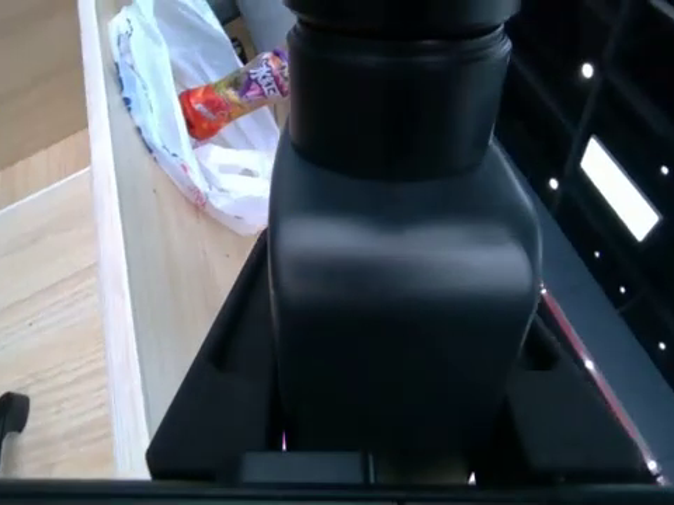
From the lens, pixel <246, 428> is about 2.8 in away.
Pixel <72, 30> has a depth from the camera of 37.7 in.
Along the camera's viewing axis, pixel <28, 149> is 45.4 in out.
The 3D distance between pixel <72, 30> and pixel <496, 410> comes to 45.9 in.
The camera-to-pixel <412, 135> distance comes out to 2.5 in.
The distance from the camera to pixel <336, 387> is 2.8 in.
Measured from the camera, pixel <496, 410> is 3.0 in away.
